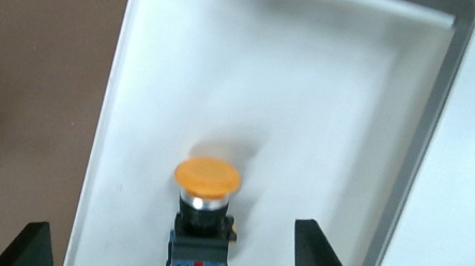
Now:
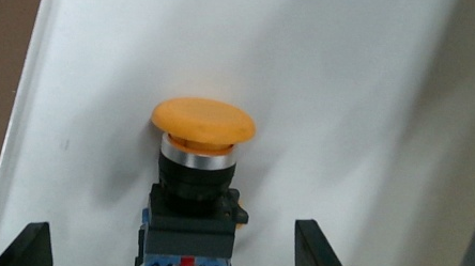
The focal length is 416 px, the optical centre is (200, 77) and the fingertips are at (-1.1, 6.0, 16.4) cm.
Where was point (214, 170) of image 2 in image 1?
[213, 208]
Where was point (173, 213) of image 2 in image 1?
[189, 234]
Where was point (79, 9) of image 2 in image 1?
[127, 104]
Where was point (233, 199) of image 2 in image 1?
[229, 223]
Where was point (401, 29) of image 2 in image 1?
[345, 107]
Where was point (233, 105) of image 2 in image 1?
[226, 164]
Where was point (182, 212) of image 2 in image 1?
[194, 233]
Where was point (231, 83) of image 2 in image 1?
[226, 148]
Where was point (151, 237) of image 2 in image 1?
[175, 249]
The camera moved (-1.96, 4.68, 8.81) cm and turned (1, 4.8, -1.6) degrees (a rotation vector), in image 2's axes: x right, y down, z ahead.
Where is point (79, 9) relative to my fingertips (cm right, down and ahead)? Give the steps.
Same point in image 1: (127, 104)
Lens distortion: small
Corrected for the turn = (127, 104) rotated by (-1, -4.8, 1.6) degrees = (89, 109)
Parallax in y = 109 − 9 = 100 px
Pixels from centre = 109 − 77 = 32 px
Depth = (focal length × move down − pixels from centre × move ahead) / parallax = (416 × 4.68 − 32 × 8.81) / 100 = (1946.88 − 281.92) / 100 = 1664.96 / 100 = 16.6 cm
Right of the camera = (x − centre x) × depth / focal length = (79 − 200) × 16.6 / 416 = -4.8 cm
Down from the camera = (y − centre y) × depth / focal length = (9 − 77) × 16.6 / 416 = -2.7 cm
Offset = (right, down, depth) − fingertips = (-4.8, -2.7, 16.6) − (-1.1, 6.0, 16.4) = (-3.7, -8.7, 0.2) cm
Between the fingers? no
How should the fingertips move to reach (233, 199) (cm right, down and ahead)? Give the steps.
Same point in image 1: (229, 223)
Lens distortion: small
Corrected for the turn = (229, 223) rotated by (-1, -4.8, 1.6) degrees = (190, 231)
Parallax in x = 190 − 233 = -43 px
Pixels from centre = 190 − 200 = -10 px
Depth = (focal length × move right − pixels from centre × move ahead) / parallax = (416 × (-1.96) − (-10) × 8.81) / (-43) = (-815.36 − (-88.1)) / (-43) = -727.26 / (-43) = 16.9 cm
Right of the camera = (x − centre x) × depth / focal length = (233 − 200) × 16.9 / 416 = 1.3 cm
Down from the camera = (y − centre y) × depth / focal length = (199 − 77) × 16.9 / 416 = 5.0 cm
Offset = (right, down, depth) − fingertips = (1.3, 5.0, 16.9) − (-1.1, 6.0, 16.4) = (2.4, -1.0, 0.5) cm
Between the fingers? maybe
